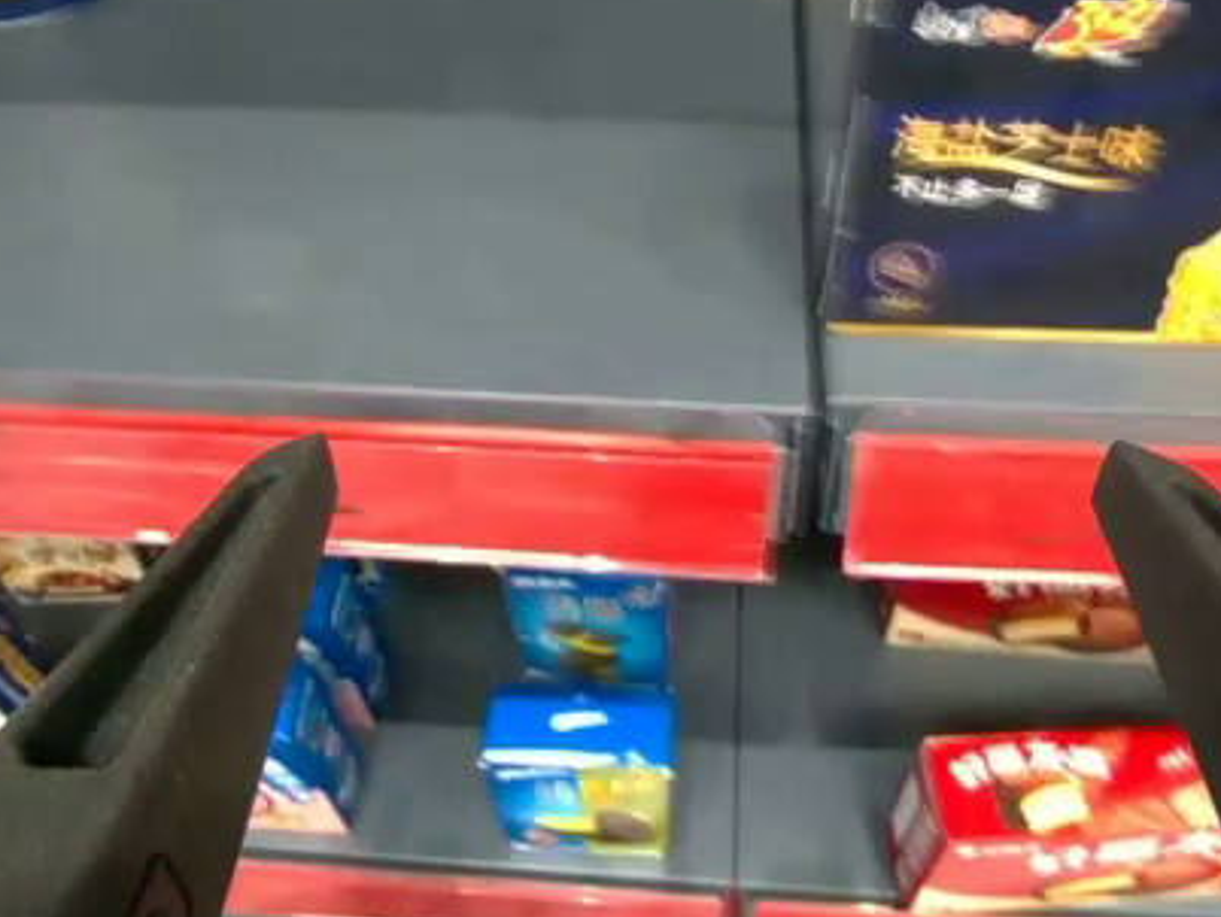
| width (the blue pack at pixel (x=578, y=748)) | 3.5 inches |
